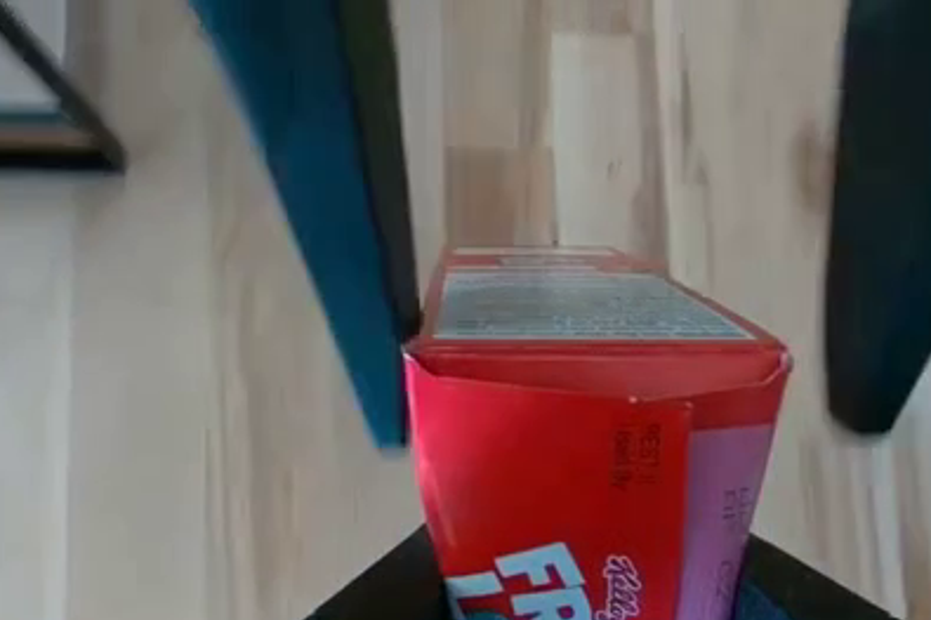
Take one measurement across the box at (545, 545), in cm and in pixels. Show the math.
Real size ≈ 3.4 cm
Edge pixels: (437, 547), (744, 542)
Size in pixels = √((744 − 437)² + (547 − 542)²) = 307 px
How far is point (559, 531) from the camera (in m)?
0.080
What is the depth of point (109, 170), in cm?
27.7
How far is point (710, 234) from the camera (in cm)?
30.4
